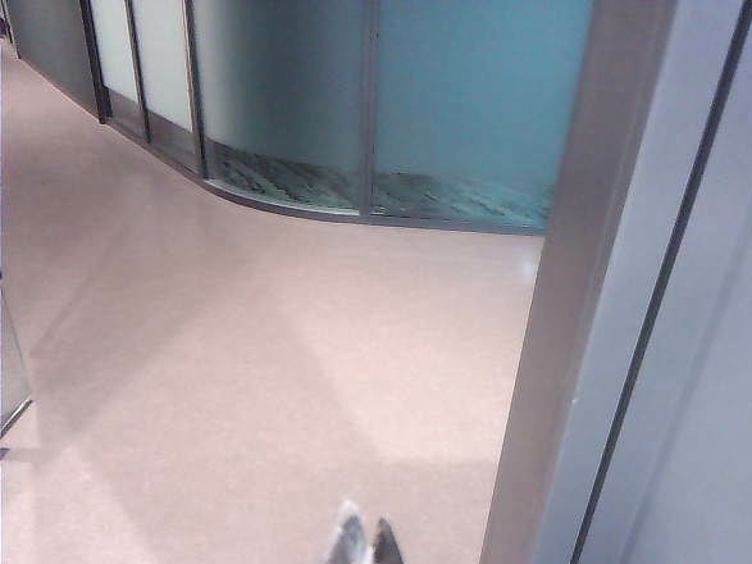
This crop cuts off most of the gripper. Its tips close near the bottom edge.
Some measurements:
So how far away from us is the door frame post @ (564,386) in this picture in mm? 290 mm
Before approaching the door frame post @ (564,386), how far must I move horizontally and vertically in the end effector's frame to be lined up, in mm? 79 mm right, 95 mm down
